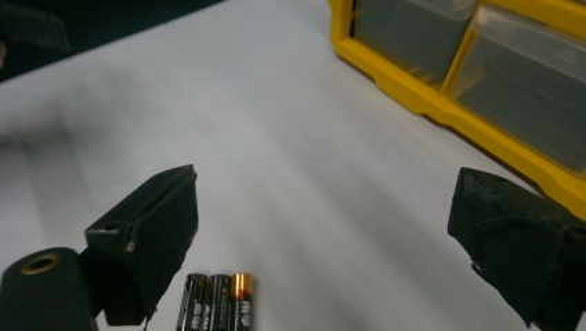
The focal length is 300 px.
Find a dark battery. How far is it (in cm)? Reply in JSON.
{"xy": [216, 308], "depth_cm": 18.0}
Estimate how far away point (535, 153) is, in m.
0.222
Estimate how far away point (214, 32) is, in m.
0.391
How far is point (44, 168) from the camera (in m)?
0.270
